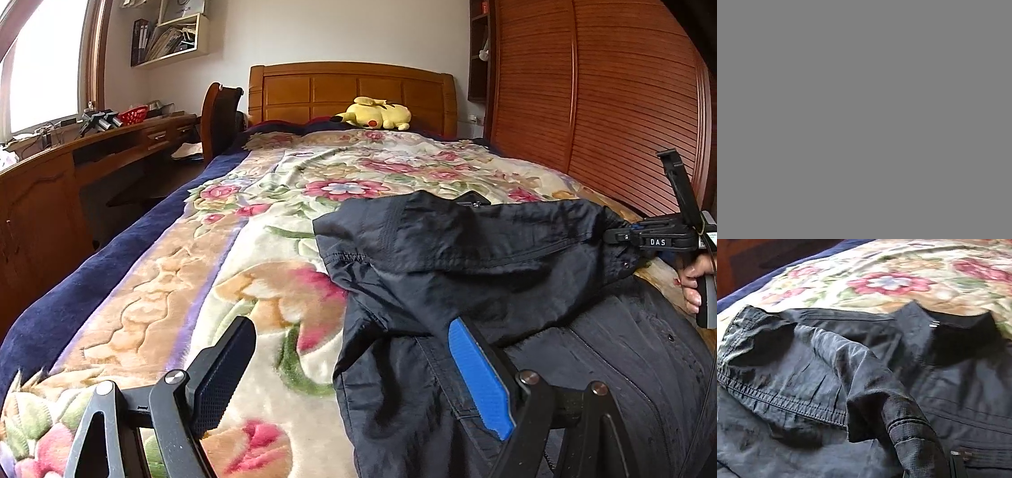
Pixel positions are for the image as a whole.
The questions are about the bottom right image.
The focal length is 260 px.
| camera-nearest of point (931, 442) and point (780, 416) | point (931, 442) |
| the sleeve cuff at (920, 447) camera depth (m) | 0.087 |
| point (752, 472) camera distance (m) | 0.186 |
